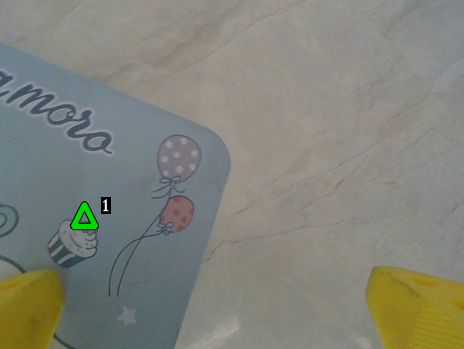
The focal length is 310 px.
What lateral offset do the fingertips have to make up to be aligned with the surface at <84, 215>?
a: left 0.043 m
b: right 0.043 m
a: left 0.043 m
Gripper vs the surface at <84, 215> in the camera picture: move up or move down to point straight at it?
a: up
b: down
a: up
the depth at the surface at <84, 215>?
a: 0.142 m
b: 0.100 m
b: 0.100 m
